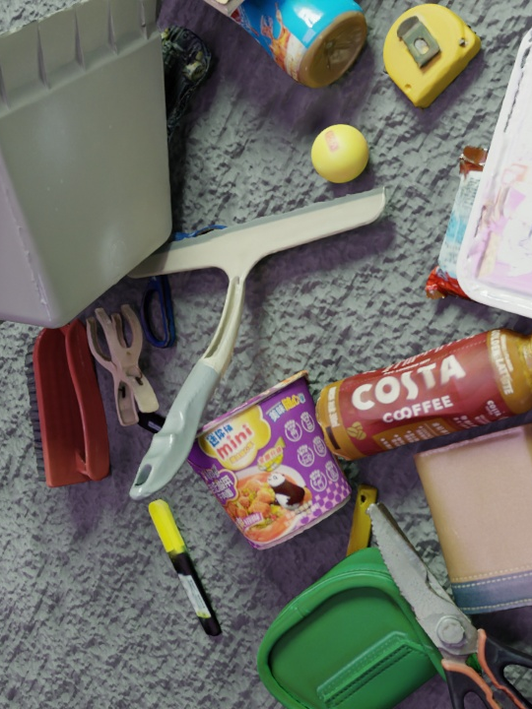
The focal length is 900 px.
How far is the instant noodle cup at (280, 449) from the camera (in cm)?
65.9
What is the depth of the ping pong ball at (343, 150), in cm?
64.1
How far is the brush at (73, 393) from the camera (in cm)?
79.7
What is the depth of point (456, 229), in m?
0.58
